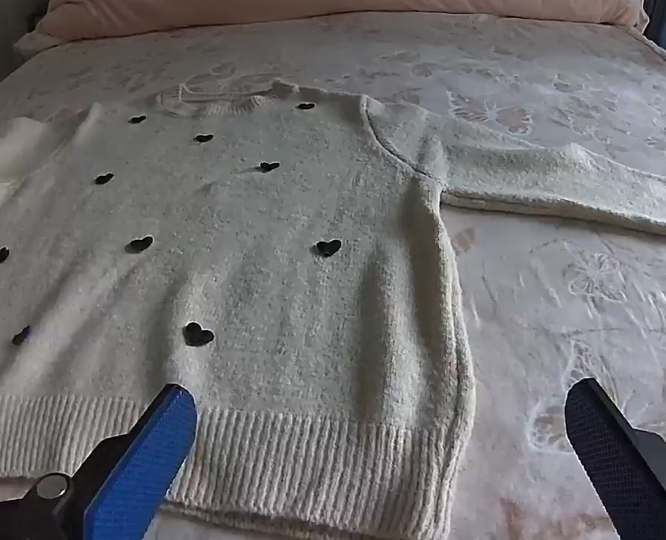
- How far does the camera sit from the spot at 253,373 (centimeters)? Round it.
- 27 centimeters
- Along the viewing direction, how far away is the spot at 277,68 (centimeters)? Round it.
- 65 centimeters
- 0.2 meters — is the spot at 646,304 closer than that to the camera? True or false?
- false
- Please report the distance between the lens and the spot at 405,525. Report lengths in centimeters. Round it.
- 20 centimeters
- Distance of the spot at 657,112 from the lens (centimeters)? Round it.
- 62 centimeters
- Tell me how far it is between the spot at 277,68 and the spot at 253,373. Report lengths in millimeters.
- 528 millimeters
